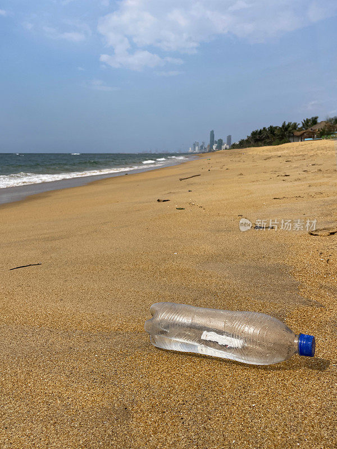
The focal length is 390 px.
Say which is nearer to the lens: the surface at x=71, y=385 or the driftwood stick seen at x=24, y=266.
the surface at x=71, y=385
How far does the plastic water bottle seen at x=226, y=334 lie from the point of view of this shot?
59 cm
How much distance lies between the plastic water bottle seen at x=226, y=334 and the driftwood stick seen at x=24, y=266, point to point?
58 cm
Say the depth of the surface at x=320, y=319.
62 cm
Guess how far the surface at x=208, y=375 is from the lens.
53 cm
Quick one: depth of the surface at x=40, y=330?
65 cm
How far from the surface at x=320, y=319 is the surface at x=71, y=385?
39 cm
